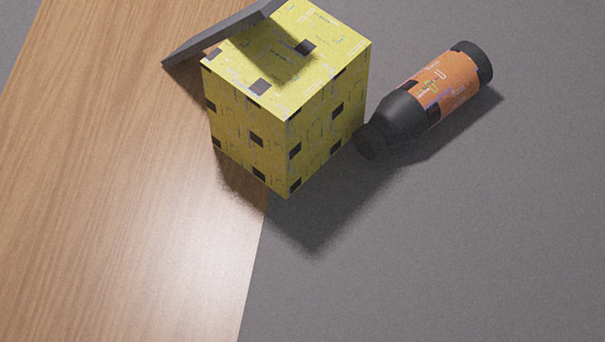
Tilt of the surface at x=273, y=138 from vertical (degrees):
0
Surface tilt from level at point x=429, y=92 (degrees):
19
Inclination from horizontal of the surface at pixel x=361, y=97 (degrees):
90
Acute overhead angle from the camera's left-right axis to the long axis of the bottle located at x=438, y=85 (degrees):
42
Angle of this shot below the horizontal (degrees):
57
